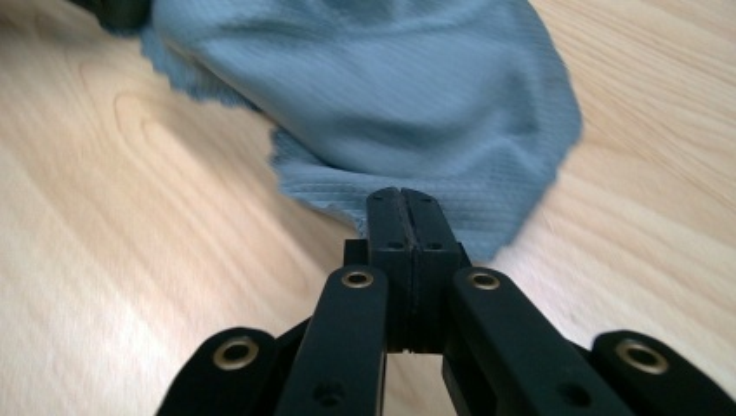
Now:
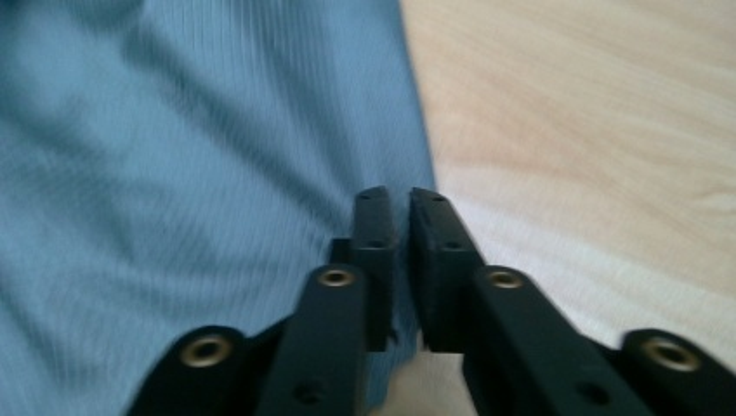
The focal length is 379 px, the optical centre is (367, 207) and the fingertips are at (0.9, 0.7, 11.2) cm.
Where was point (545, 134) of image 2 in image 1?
[612, 118]
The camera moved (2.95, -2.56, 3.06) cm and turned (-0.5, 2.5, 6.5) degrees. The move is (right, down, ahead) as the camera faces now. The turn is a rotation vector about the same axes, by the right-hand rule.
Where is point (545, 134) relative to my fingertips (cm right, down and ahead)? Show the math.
Match in image 1: (612, 118)
Lens distortion: small
Without the rotation = (612, 118) rotated by (0.5, -2.5, -6.5) degrees = (578, 91)
Shift in y = 91 - 134 = -43 px
Pixels from centre = 91 - 207 = -116 px
Depth = (focal length * move down - pixels from centre * move ahead) / shift = (379 * (-2.56) - (-116) * 3.06) / (-43) = (-970.24 - (-354.96)) / (-43) = -615.28 / (-43) = 14.3 cm
Right of the camera = (x - centre x) * depth / focal length = (545 - 367) * 14.3 / 379 = 6.7 cm
Down from the camera = (y - centre y) * depth / focal length = (134 - 207) * 14.3 / 379 = -2.8 cm
From the fingertips = (right, down, depth) - fingertips = (6.7, -2.8, 14.3) - (0.9, 0.7, 11.2) = (5.8, -3.5, 3.1) cm
Between the fingers? no
